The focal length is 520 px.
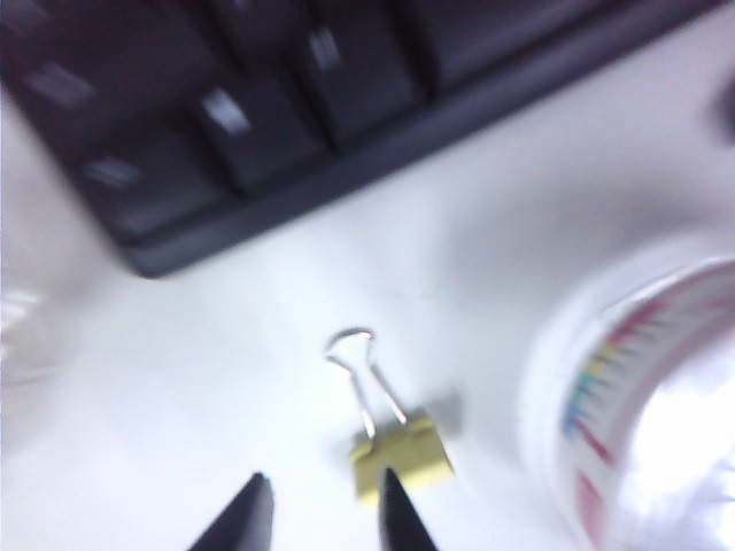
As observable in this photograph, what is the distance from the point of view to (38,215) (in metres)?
0.14

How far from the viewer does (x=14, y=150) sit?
136 millimetres

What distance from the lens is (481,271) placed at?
0.457 ft

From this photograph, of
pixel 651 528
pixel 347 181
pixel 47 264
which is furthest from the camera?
pixel 47 264

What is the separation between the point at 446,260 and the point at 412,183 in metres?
0.02

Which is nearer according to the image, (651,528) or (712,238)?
(651,528)

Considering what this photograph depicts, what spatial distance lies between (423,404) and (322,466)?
3.5 cm

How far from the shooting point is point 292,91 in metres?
0.11

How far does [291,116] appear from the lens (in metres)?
0.11

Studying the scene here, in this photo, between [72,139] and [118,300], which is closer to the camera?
[72,139]

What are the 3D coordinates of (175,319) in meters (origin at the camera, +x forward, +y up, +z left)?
(0.144, -0.012, 0.056)

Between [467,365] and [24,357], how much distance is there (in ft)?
0.41

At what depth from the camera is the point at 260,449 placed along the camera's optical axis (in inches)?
5.95

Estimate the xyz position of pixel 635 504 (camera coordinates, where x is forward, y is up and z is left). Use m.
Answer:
(0.100, -0.044, -0.050)

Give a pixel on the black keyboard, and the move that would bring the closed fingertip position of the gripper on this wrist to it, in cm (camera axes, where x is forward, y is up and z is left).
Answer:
(287,103), offset (1.5, 7.4, 1.0)

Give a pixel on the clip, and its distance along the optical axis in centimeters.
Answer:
[397,454], 14.3 centimeters

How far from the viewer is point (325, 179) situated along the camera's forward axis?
0.12m

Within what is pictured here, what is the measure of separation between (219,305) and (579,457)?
0.324ft

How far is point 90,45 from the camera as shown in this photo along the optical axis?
105mm
